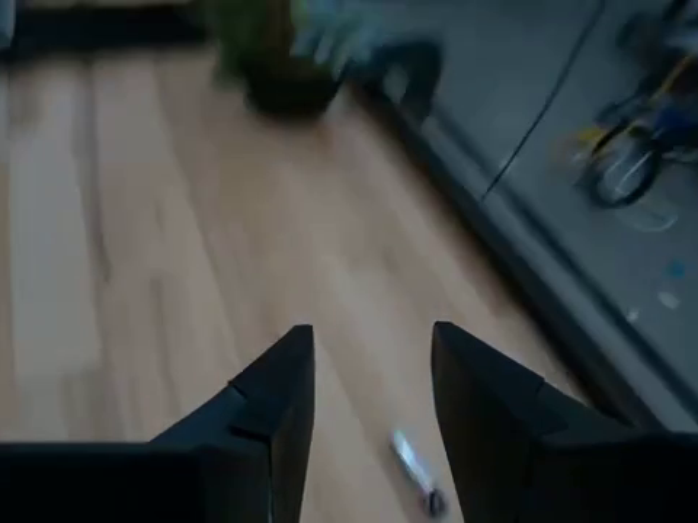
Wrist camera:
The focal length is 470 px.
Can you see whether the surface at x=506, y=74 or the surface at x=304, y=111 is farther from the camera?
surface at x=506, y=74

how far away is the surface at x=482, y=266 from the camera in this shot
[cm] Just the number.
33.2

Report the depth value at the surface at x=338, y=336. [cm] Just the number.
27.7

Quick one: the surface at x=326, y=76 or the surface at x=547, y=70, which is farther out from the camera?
surface at x=547, y=70

